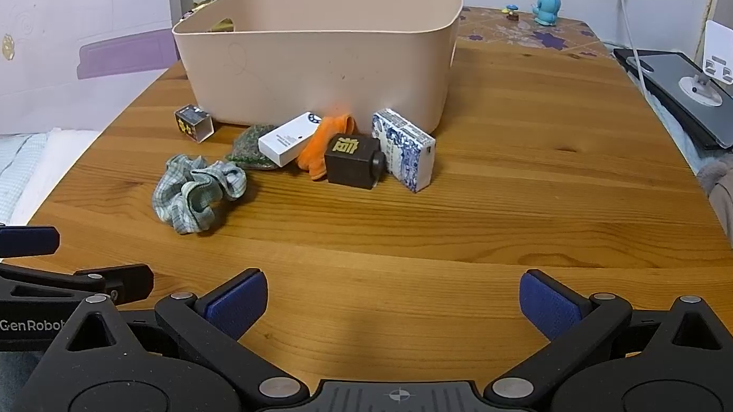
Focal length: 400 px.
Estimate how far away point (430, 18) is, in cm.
45.4
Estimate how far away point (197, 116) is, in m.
0.379
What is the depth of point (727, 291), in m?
0.233
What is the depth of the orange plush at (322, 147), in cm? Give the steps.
Physical size ≈ 6.0 cm
Opposite edges: (307, 171), (345, 114)
Apparent size = √((345 - 307)² + (171 - 114)²) = 69 px
Depth = focal length × physical size / apparent size = 400 × 6.0 / 69 = 34.8 cm
